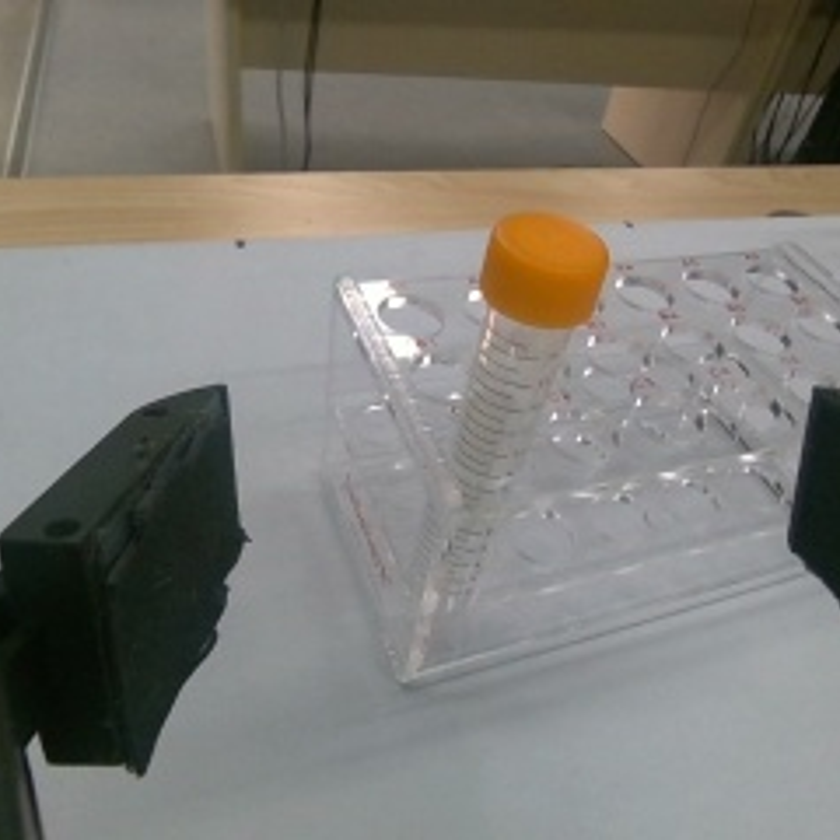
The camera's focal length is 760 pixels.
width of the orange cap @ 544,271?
2.0cm.
